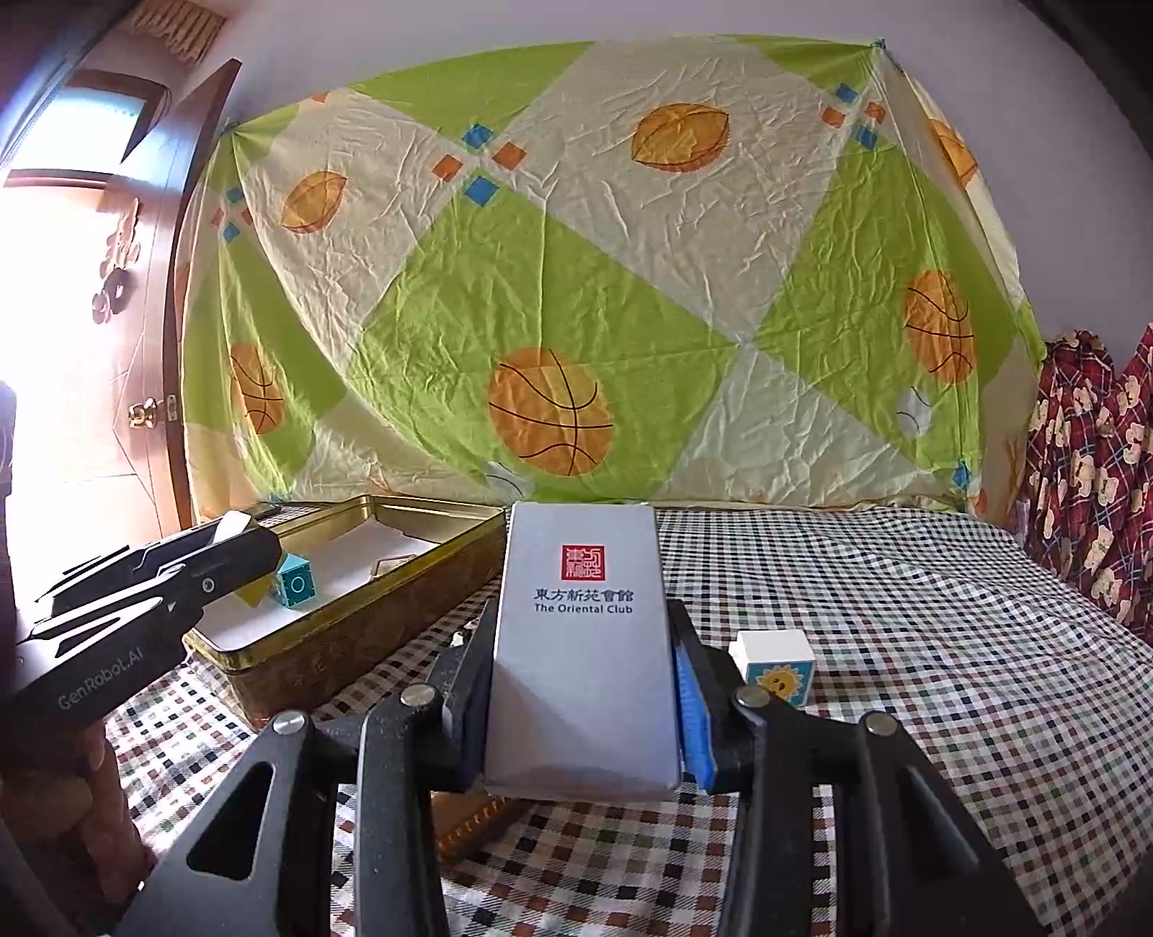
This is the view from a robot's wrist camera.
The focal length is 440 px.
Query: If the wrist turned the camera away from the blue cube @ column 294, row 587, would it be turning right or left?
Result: Right
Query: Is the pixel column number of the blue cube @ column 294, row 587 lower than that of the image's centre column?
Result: Yes
